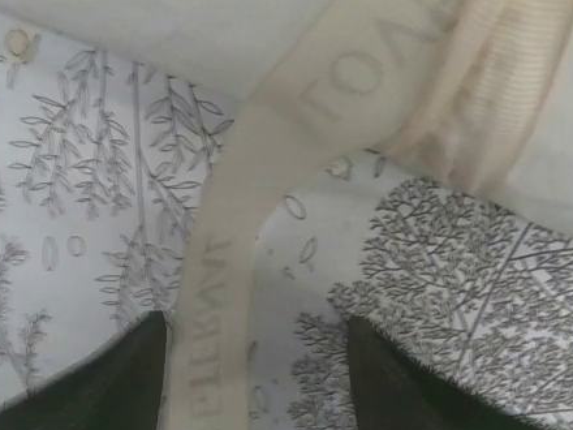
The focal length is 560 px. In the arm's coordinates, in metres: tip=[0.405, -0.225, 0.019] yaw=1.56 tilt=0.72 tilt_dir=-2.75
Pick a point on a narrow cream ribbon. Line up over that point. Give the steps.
Narrow cream ribbon: at (455, 8)
Going straight down, the gripper lands at: (273, 313)
Gap right in the image ≈ 0.045 m
Gap up in the image ≈ 0.072 m
Image right, in the arm's axes = (cos(yaw), sin(yaw)) = (cos(1.56), sin(1.56)) = (0.011, 1.000)
Image up, in the arm's axes = (-sin(yaw), cos(yaw)) = (-1.000, 0.011)
Move = gap right · image right + gap up · image up = 0.045 · (0.011, 1.000) + 0.072 · (-1.000, 0.011) = (-0.072, 0.046) m
New position = tip + move = (0.405, -0.225) + (-0.072, 0.046) = (0.333, -0.179) m
Distance to move = √((-0.072)² + 0.046²) = 0.085 m
Lined up already (within 0.02 m)? 0.085 ≥ 0.02, so no
